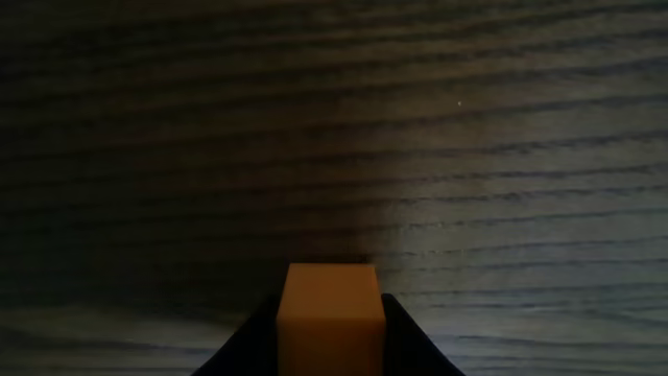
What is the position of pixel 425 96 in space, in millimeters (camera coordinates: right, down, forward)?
(27, -25, 92)

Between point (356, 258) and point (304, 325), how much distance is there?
0.031 m

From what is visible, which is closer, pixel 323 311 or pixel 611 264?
pixel 323 311

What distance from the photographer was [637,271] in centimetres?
11.0

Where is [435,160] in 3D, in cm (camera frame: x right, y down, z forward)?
(3.2, -0.8, 9.8)

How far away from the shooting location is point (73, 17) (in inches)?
3.32

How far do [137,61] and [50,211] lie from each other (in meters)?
0.051

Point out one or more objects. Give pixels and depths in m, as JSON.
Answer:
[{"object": "small orange cube", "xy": [331, 312], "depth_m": 0.080}]

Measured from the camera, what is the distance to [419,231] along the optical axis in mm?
104

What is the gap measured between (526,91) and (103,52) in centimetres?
11.4

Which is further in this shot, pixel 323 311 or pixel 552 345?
pixel 552 345

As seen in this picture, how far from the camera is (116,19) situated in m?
0.085

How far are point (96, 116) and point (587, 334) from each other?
0.553 feet

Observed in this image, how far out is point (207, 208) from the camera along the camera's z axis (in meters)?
0.098

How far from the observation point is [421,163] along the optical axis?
0.321 feet

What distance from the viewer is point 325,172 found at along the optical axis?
9.7cm

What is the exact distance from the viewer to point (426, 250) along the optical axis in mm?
106
